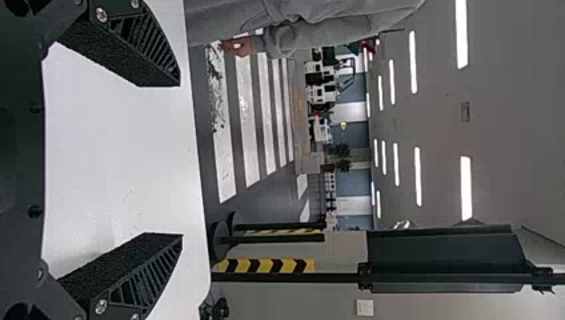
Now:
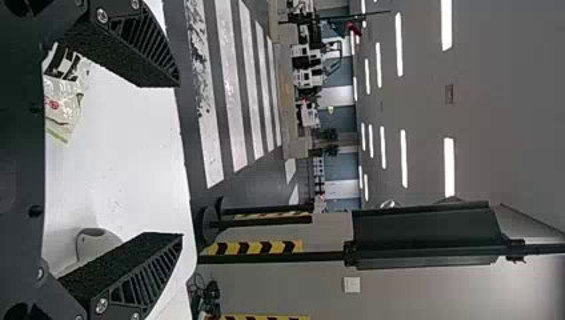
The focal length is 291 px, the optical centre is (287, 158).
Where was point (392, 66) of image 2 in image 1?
[406, 82]
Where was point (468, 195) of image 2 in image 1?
[487, 216]
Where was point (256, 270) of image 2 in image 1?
[266, 288]
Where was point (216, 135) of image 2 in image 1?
[230, 150]
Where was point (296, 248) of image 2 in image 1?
[307, 268]
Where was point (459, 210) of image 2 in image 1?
[479, 233]
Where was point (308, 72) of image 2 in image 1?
[321, 88]
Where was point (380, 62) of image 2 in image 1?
[393, 78]
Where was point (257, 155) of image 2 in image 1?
[270, 170]
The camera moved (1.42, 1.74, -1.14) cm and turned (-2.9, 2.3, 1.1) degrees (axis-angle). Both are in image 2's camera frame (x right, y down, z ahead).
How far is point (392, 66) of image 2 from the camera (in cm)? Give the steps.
Same point in image 1: (406, 82)
Lens distortion: small
Without the rotation = (406, 82) rotated by (2.9, -2.3, -1.1) degrees = (393, 65)
Disparity in x = 393 - 392 = 1 px, too small to triangulate
Depth ~ 675.4 cm
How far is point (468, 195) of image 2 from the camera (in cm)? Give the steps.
Same point in image 1: (487, 216)
Lens distortion: small
Without the rotation = (487, 216) rotated by (2.9, -2.3, -1.1) degrees = (470, 196)
Disparity in x = 470 - 468 = 2 px, too small to triangulate
Depth ~ 345.1 cm
